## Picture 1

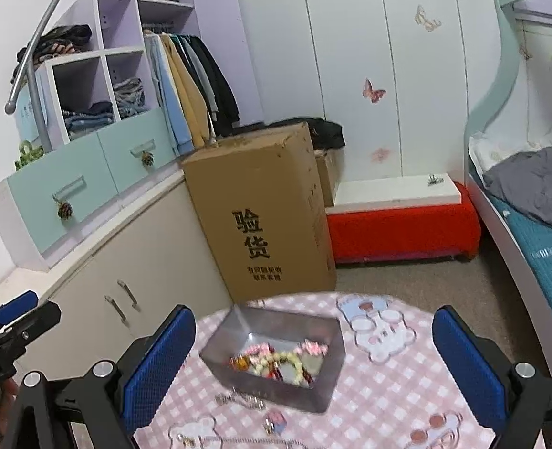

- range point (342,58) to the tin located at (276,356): 1.45 meters
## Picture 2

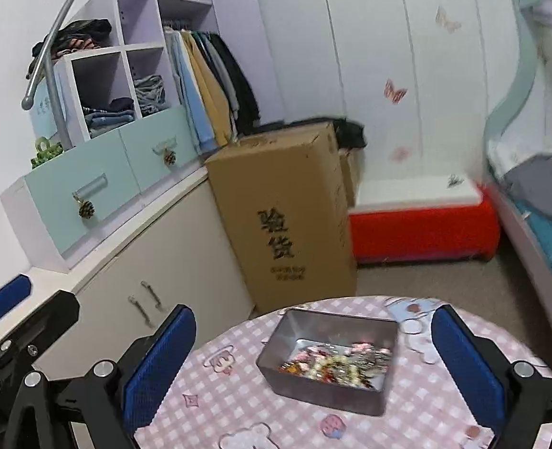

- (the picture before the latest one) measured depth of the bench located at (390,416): 0.24 meters
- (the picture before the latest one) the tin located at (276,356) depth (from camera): 0.35 meters
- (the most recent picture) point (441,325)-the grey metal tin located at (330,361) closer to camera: point (441,325)
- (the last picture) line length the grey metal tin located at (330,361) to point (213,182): 0.88 meters
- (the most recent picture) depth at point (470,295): 1.14 meters
